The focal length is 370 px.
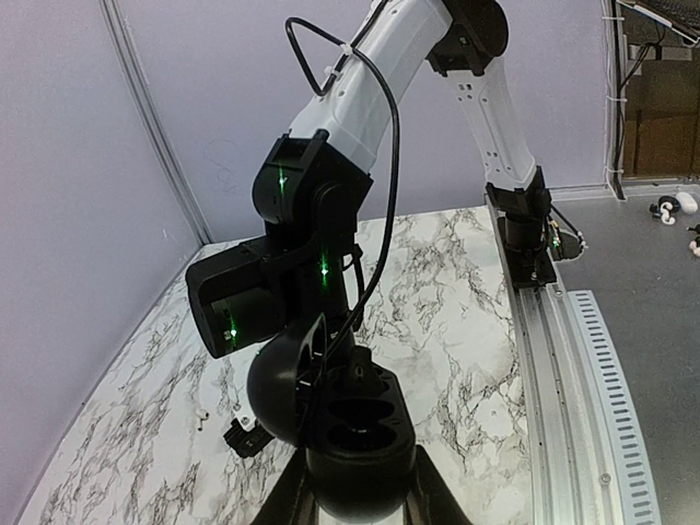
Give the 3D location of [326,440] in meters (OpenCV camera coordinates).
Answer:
(-0.007, 0.040, 0.080)

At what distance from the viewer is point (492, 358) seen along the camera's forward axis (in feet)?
1.371

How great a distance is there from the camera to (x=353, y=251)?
0.275 m

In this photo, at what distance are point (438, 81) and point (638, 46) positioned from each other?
41.6 cm

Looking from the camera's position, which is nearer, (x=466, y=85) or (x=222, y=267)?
(x=222, y=267)

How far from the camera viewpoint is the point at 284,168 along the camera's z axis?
0.834ft

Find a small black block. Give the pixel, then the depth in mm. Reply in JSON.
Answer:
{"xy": [246, 439], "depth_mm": 275}

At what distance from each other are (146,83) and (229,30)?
0.881ft

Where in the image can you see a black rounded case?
(361, 420)

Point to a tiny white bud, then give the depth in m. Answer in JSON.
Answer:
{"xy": [199, 416], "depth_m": 0.450}

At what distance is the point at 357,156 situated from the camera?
0.850ft

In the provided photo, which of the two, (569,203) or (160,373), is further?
(569,203)

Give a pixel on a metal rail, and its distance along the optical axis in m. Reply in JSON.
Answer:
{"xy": [558, 362], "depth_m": 0.385}

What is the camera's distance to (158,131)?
31.08 inches

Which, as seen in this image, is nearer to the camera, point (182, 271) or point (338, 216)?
point (338, 216)

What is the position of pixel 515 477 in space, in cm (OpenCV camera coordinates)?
(15.3, 20.0, 29.5)

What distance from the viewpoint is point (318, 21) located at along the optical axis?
0.600 metres

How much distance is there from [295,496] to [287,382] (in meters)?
0.029

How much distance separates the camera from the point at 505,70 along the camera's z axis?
586 mm

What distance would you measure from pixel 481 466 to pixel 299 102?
0.715m

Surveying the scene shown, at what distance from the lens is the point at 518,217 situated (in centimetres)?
51.0
